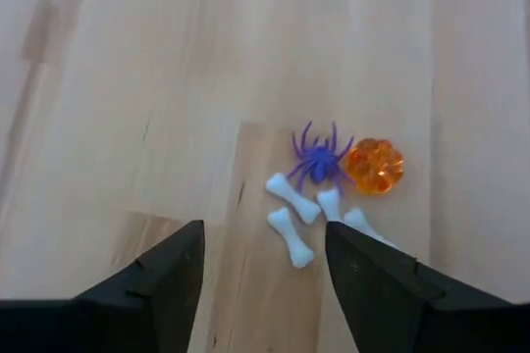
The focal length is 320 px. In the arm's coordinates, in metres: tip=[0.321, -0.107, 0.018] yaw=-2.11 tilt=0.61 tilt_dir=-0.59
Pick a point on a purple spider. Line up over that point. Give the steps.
Purple spider: pixel (318, 158)
Spot straight below the gripper: (259, 240)
Offset right in the picture: about 0.026 m
Offset up in the picture: about 0.035 m
Picture right, in the arm's axes = (cos(yaw), sin(yaw)) = (cos(-2.11), sin(-2.11)) = (-0.513, -0.858)
Picture up, in the arm's axes = (-sin(yaw), cos(yaw)) = (0.858, -0.513)
Move = offset right * picture right + offset up * picture up = 0.026 * (-0.513, -0.858) + 0.035 * (0.858, -0.513) = (0.017, -0.040) m
Goal = tip + move = (0.321, -0.107) + (0.017, -0.040) = (0.338, -0.147) m
Length of the move = sqrt(0.017^2 + (-0.040)^2) = 0.043 m
Already lined up (within 0.02 m)? 0.043 >= 0.02, so no
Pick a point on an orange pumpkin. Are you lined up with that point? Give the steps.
Orange pumpkin: pixel (374, 166)
Spot straight below the gripper: (259, 240)
Offset right in the picture: about 0.047 m
Offset up in the picture: about 0.030 m
Picture right, in the arm's axes = (cos(yaw), sin(yaw)) = (cos(-2.11), sin(-2.11)) = (-0.513, -0.858)
Picture up, in the arm's axes = (-sin(yaw), cos(yaw)) = (0.858, -0.513)
Move = offset right * picture right + offset up * picture up = 0.047 * (-0.513, -0.858) + 0.030 * (0.858, -0.513) = (0.002, -0.056) m
Goal = tip + move = (0.321, -0.107) + (0.002, -0.056) = (0.323, -0.163) m
Length of the move = sqrt(0.002^2 + (-0.056)^2) = 0.056 m
Lined up (within 0.02 m)? 0.056 >= 0.02, so no
